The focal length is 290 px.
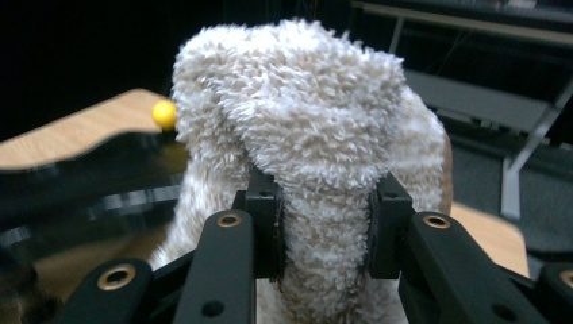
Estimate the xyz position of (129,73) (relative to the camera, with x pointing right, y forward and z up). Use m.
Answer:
(-0.709, 1.319, 0.398)

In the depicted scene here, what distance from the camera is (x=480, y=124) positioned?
192.2 centimetres

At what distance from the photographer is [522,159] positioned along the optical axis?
1445mm

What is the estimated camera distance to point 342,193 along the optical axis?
3.32 inches

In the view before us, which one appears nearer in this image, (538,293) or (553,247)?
(538,293)

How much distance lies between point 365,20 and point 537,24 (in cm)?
76.1

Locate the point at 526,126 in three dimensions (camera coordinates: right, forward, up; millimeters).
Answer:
(1166, 1413, 171)

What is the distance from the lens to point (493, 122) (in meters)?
1.481

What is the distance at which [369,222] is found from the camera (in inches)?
3.39

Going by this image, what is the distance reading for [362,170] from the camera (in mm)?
85

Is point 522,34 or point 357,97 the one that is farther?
point 522,34

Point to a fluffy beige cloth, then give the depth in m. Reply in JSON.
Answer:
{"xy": [318, 142], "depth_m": 0.084}

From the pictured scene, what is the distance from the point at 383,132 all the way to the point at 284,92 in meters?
0.031

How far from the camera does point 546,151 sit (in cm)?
176.1

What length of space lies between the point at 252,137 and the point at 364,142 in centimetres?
3.2

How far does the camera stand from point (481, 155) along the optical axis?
64.91 inches

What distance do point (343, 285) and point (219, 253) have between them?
47 mm

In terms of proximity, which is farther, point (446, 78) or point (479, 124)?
point (479, 124)
